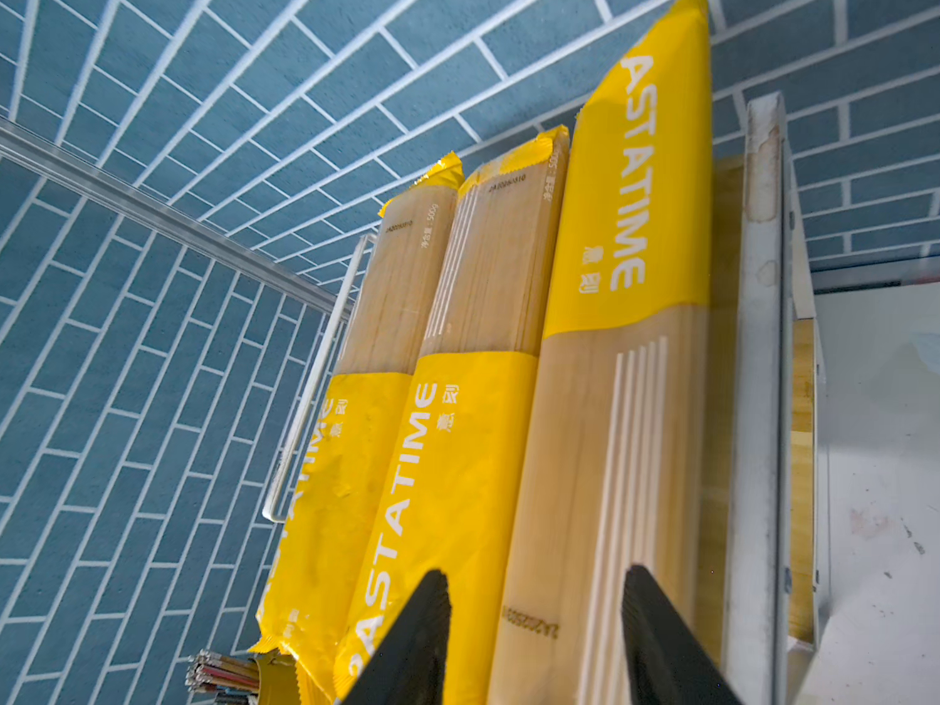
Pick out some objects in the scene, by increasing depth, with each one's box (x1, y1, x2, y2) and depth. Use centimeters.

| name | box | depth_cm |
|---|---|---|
| white metal rack | [263, 94, 815, 705] | 16.1 |
| yellow pasta package | [335, 127, 568, 705] | 18.8 |
| yellow pasta package | [252, 154, 463, 705] | 21.1 |

